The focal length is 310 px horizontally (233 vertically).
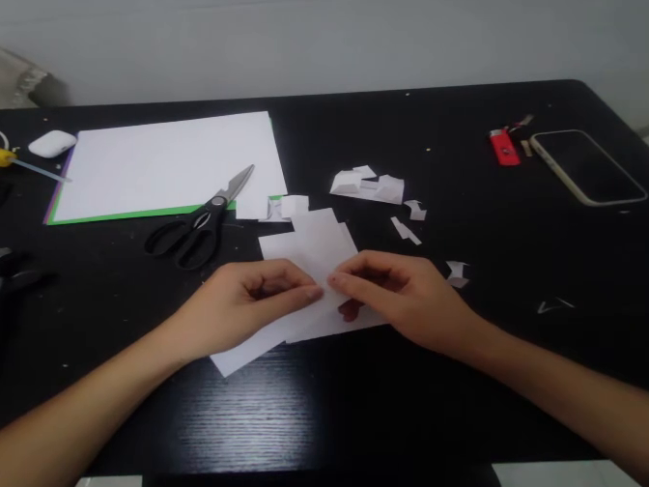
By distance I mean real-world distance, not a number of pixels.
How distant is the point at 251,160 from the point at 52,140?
294 mm

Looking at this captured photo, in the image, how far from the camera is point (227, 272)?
0.810 ft

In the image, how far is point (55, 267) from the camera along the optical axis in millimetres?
320

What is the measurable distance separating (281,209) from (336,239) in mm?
80

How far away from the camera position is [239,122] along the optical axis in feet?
1.418

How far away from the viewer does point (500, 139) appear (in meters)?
0.432

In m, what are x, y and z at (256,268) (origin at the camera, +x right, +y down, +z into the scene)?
(-0.057, 0.027, 0.253)

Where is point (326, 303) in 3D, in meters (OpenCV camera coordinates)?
(0.001, 0.068, 0.277)

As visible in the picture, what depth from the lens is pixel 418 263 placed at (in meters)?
0.266

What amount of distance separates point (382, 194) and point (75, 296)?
0.375m

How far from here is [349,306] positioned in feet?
0.939

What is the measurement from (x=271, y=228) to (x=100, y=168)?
27.3 centimetres

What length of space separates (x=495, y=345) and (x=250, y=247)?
9.65 inches

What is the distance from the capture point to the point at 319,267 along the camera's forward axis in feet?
1.112

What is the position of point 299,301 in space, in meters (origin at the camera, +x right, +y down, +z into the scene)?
(-0.021, 0.061, 0.255)

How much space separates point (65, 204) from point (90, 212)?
0.148 ft

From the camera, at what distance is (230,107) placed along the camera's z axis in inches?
45.96

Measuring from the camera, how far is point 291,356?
1.895 ft
